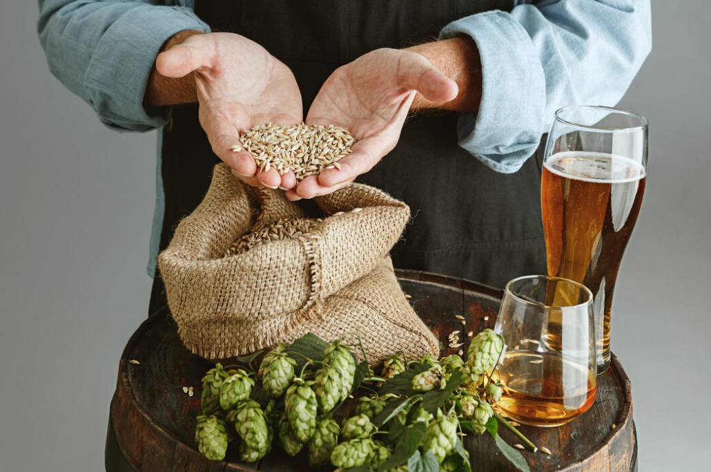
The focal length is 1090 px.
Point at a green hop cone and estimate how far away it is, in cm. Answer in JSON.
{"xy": [301, 410], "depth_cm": 75.5}
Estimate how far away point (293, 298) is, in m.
0.856
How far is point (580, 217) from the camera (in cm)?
88.8
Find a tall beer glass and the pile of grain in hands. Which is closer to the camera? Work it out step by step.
Tall beer glass: pixel (592, 202), depth ≈ 87.7 cm
Pile of grain in hands: pixel (297, 147), depth ≈ 99.8 cm
Comparison: 87.7 < 99.8
Closer to the camera: tall beer glass
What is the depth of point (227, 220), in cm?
94.2
